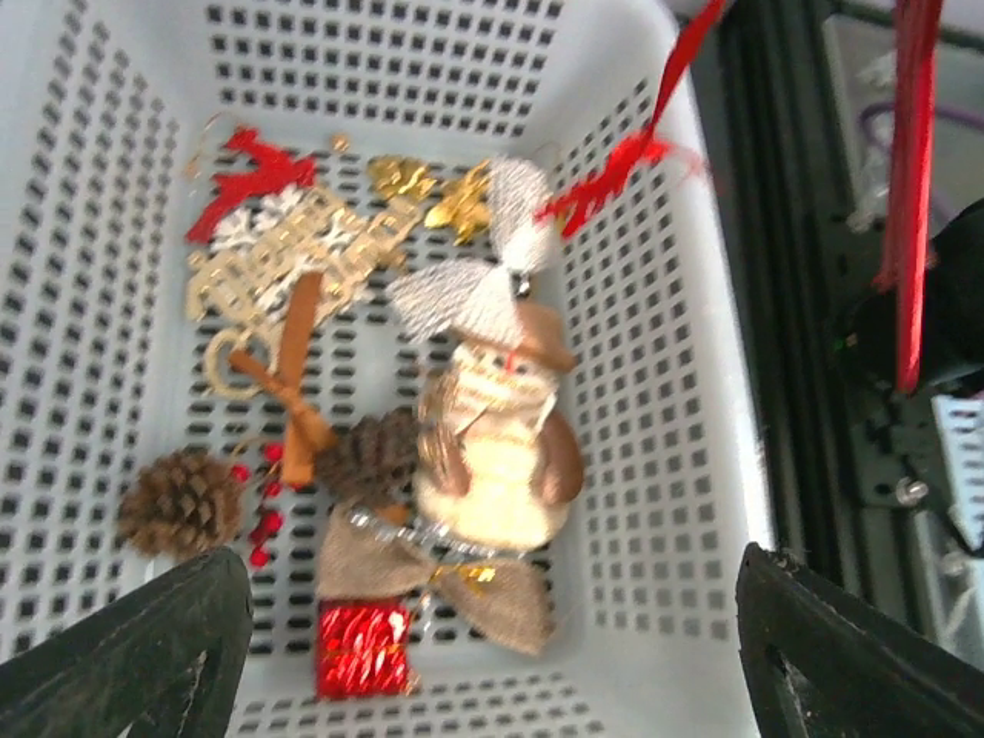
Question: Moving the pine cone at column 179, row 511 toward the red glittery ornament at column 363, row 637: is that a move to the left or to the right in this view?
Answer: Right

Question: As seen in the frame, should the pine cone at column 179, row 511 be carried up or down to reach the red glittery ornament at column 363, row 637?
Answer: Down

